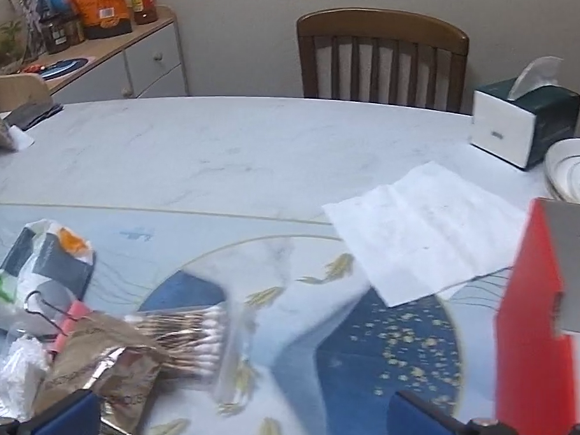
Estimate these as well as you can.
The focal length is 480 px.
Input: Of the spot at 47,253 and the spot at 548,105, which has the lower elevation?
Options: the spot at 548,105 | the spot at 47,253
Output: the spot at 47,253
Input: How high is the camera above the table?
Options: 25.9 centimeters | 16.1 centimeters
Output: 25.9 centimeters
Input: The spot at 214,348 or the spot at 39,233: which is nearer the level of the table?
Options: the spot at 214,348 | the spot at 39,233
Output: the spot at 214,348
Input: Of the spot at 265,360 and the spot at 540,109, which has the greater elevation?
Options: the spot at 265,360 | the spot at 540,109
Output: the spot at 540,109
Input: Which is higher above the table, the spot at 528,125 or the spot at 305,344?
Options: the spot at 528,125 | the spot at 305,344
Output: the spot at 528,125
